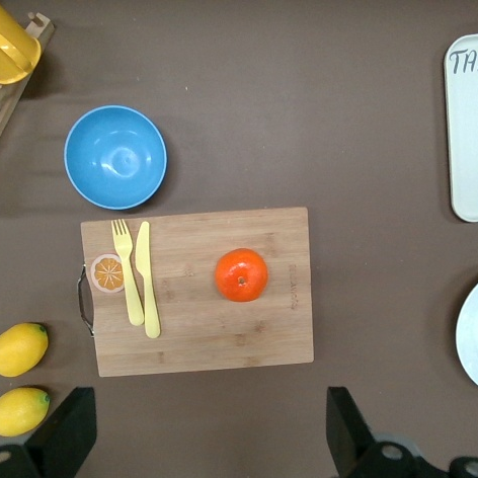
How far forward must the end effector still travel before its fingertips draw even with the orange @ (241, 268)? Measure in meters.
0.359 meters

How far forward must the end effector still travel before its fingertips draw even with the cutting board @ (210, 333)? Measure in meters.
0.417 meters

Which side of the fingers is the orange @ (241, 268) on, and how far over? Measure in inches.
right by 0.6 inches

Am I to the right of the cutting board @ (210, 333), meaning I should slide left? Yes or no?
yes

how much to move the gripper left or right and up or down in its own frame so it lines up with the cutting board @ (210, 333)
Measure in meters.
left by 0.031 meters, down by 0.104 meters

